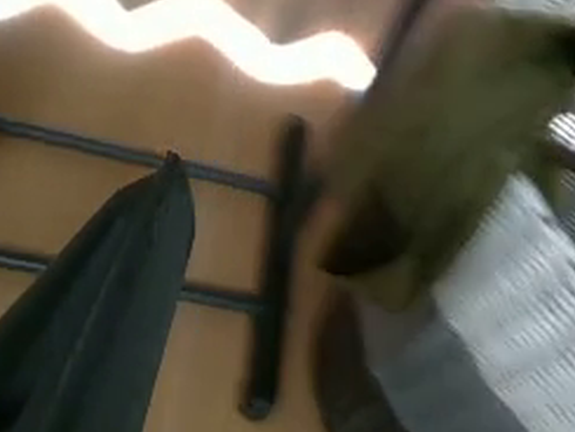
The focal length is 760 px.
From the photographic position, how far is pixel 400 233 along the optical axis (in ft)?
1.591

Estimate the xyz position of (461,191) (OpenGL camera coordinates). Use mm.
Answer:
(108, 15, -459)

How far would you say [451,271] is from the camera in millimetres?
523

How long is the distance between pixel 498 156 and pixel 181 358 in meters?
0.473

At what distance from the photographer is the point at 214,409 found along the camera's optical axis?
79.5 centimetres

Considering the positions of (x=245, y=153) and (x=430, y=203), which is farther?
(x=245, y=153)

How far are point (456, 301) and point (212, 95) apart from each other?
0.514 metres

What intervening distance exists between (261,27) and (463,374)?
0.621m

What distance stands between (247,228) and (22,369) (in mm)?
772

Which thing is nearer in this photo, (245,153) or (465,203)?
(465,203)

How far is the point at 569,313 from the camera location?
45.5cm

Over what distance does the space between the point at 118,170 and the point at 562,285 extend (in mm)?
564

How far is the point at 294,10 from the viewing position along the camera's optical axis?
1038 mm

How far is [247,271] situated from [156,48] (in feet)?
1.006

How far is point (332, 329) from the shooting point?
0.771 meters

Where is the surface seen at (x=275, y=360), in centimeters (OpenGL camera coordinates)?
(-0.8, -15.5, -82.2)

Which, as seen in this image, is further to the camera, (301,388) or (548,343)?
(301,388)

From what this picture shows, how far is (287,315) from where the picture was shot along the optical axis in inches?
33.41

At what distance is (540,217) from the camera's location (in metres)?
0.455

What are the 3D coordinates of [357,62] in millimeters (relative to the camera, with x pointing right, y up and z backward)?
(102, 212, -1051)

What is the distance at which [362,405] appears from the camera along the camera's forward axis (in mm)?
724
